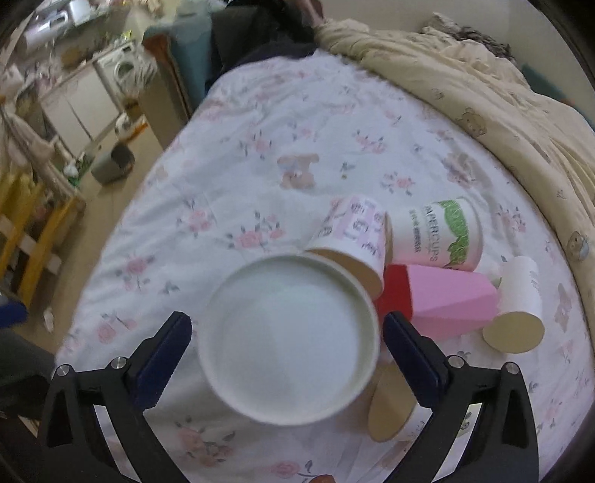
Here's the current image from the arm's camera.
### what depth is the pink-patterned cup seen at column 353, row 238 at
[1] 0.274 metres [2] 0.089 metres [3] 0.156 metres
3

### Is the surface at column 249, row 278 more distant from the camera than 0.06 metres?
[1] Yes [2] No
1

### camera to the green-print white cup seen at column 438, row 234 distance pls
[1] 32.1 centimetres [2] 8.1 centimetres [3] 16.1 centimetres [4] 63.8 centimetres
3

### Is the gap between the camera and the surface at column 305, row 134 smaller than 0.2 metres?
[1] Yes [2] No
2

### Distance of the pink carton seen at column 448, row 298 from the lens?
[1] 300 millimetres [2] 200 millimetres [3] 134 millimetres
3

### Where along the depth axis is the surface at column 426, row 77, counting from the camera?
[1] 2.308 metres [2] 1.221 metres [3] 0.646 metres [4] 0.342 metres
4

